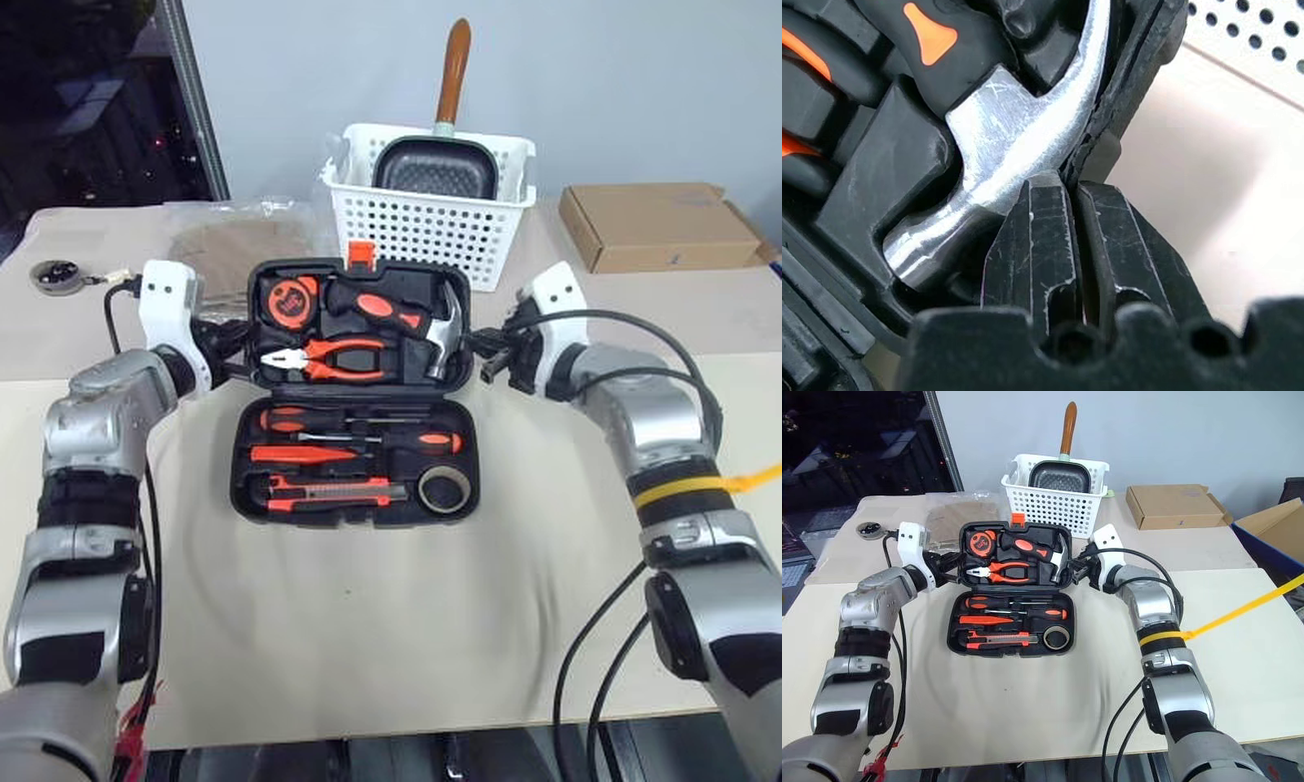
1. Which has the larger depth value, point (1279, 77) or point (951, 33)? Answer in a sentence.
Point (1279, 77) is the more distant one.
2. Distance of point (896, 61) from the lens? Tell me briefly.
Roughly 15.2 cm.
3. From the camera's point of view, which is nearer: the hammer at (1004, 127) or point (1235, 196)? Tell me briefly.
The hammer at (1004, 127), it seems.
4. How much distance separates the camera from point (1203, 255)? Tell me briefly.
About 18.9 cm.
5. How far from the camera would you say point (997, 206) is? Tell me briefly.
About 12.6 cm.
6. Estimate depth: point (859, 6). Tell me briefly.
Looks like 13.8 cm.
